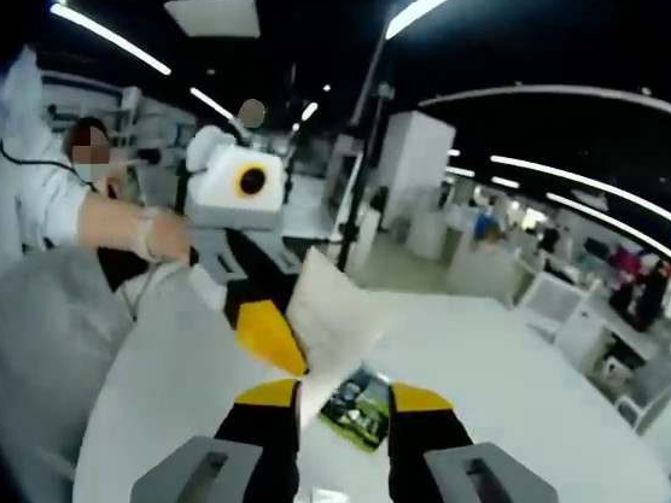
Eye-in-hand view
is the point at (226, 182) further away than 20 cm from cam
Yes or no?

no

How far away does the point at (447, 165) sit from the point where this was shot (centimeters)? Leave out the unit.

425.1

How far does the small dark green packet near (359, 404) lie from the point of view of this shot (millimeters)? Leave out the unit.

349

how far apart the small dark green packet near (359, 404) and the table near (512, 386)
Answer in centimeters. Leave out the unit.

38.3

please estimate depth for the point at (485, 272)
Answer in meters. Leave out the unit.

2.385

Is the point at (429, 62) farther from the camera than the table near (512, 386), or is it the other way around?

point at (429, 62)

